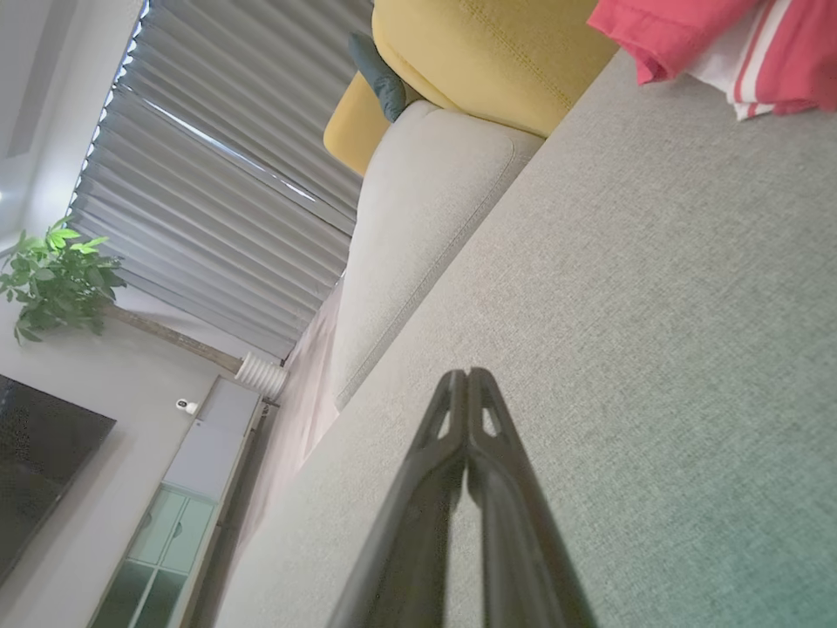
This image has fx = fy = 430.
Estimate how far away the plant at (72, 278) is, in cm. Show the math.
True size ≈ 75.9 cm
Endpoints: (11, 302), (119, 260)
Size in the image = √((119 − 11)² + (302 − 260)²) = 116 px
Depth = focal length × true size / size in the image = 430 × 75.9 / 116 = 281.4 cm
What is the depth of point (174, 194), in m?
3.49
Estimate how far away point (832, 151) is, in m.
0.15
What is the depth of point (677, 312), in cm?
17.4
